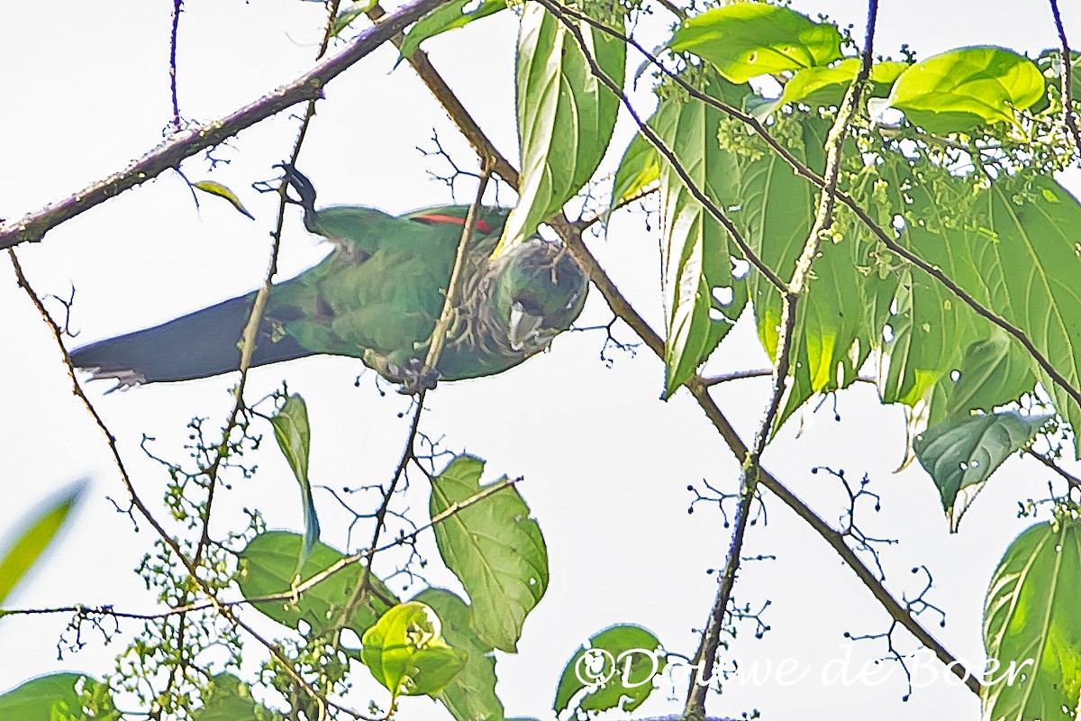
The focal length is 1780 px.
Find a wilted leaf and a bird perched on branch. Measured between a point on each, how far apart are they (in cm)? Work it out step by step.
Wilted leaf: pixel (491, 551), depth ≈ 77.3 cm
Bird perched on branch: pixel (373, 302), depth ≈ 85.4 cm
Offset in the image plane ≈ 12.5 cm
Depth offset = 85.4 − 77.3 = 8.1 cm
Straight-line distance = √(offset in the image plane² + depth offset²) = √(12.5² + 8.1²) = 14.9 cm
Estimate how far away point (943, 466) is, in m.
0.64
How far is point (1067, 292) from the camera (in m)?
0.66
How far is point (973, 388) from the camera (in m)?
0.70
